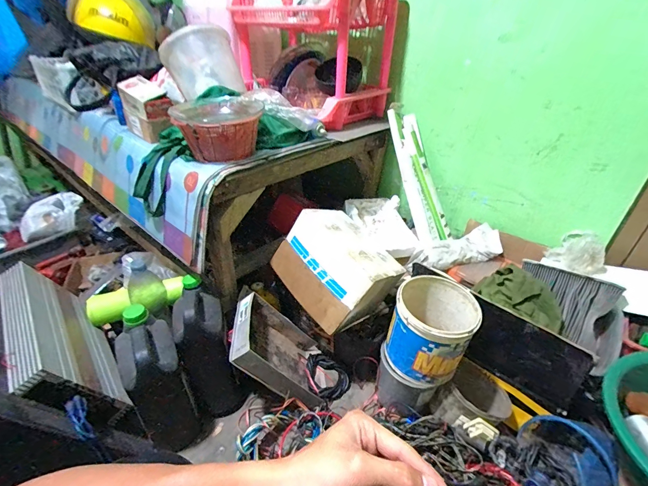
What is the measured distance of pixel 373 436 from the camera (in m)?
0.27

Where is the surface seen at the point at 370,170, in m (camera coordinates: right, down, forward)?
(0.171, -0.269, 1.194)

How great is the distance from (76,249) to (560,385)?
5.514 feet

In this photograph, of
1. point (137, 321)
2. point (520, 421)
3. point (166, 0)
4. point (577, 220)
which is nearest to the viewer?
point (137, 321)

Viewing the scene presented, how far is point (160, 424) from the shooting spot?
767 millimetres

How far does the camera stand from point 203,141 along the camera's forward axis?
709 millimetres

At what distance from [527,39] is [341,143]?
52.5 centimetres

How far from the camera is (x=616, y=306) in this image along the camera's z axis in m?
0.74

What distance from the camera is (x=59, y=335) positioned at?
745mm

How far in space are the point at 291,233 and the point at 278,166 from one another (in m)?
0.18

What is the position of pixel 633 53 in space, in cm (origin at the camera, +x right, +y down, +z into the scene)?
(67.6, -41.4, 70.4)

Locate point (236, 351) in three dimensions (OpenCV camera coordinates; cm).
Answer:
(-19.9, 24.7, 73.2)

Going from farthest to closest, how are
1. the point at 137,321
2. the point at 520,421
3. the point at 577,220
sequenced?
the point at 577,220
the point at 520,421
the point at 137,321

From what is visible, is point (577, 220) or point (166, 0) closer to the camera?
point (577, 220)

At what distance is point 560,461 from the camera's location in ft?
2.42

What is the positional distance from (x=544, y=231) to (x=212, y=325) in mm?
962

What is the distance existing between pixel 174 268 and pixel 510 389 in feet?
3.34

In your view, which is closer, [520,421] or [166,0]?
[520,421]

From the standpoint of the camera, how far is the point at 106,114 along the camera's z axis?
1034 mm

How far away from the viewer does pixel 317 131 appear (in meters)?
0.88

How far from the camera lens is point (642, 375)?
0.64m

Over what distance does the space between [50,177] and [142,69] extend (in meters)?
1.85
